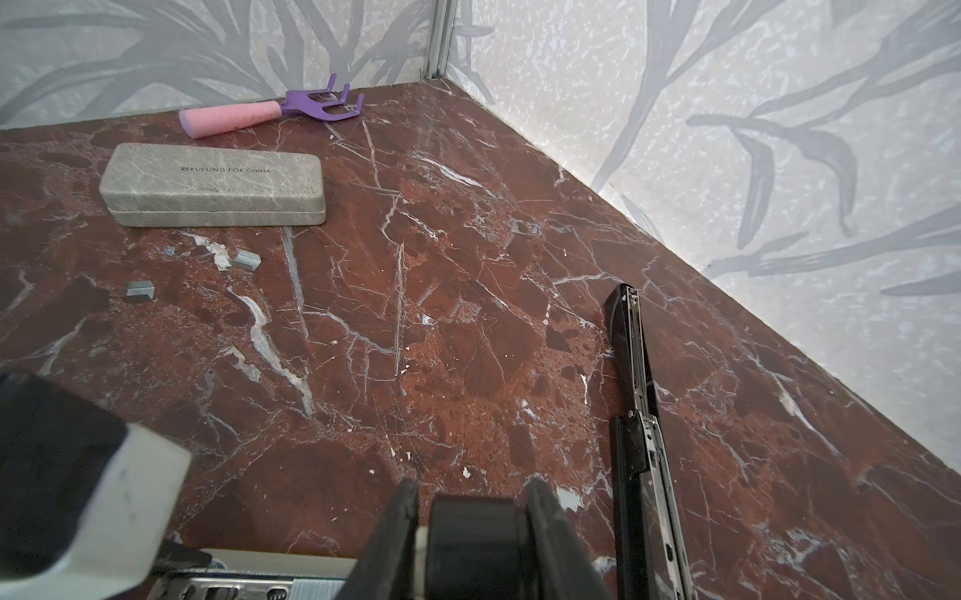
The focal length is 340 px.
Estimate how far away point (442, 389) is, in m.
0.272
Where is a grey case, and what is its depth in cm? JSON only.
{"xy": [165, 186], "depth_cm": 27.6}
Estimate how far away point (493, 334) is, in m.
0.315
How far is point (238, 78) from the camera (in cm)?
48.0
